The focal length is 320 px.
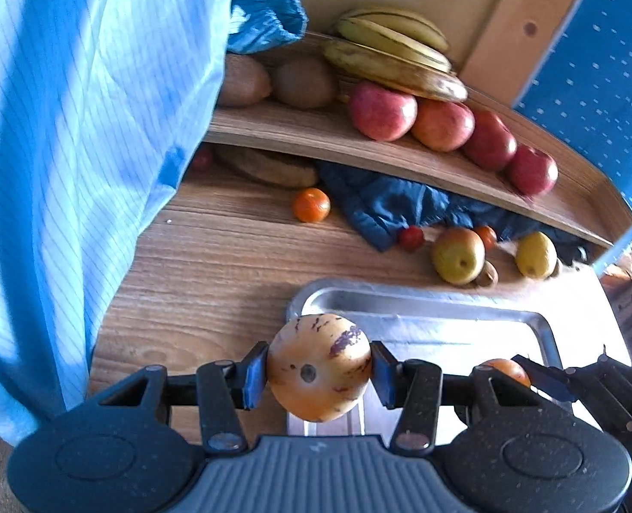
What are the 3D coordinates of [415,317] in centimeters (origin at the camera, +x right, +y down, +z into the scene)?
(8.7, 5.3, 26.1)

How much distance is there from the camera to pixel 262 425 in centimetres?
18.0

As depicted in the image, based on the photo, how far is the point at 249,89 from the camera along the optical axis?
241mm

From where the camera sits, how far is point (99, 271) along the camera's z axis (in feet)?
0.582

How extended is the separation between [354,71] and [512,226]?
283 millimetres

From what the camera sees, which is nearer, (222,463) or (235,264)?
(222,463)

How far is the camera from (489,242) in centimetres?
33.7

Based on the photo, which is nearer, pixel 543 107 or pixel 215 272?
pixel 215 272

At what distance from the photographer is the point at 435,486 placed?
0.140 feet

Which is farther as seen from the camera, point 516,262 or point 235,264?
point 516,262

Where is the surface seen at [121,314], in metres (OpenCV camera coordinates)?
(-0.139, 0.040, 0.192)

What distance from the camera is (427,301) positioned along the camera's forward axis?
259 millimetres

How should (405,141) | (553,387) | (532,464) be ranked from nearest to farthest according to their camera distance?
1. (532,464)
2. (553,387)
3. (405,141)

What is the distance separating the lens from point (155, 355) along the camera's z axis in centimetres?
18.4

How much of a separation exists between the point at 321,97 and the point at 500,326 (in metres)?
0.292

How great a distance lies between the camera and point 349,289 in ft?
0.789

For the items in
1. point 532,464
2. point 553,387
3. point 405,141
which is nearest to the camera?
point 532,464

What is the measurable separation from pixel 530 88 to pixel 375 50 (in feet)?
0.930

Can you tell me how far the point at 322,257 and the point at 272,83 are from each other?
0.170 m

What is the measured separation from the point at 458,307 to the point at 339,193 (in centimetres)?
15.9

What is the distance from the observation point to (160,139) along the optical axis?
0.575ft

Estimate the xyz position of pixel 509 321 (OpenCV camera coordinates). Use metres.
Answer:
(0.211, 0.070, 0.292)

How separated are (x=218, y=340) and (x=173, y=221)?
0.115 metres
